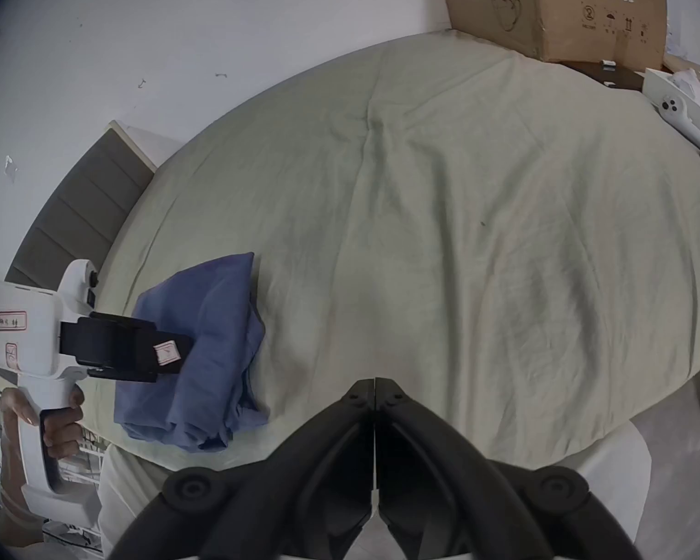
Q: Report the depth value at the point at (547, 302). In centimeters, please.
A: It's roughly 14.9 centimeters from the lens.
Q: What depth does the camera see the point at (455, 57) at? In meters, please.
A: That's 0.418 meters.
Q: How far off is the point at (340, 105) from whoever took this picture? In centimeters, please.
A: The camera is 42.8 centimeters from the point at (340, 105).
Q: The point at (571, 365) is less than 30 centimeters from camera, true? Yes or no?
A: yes
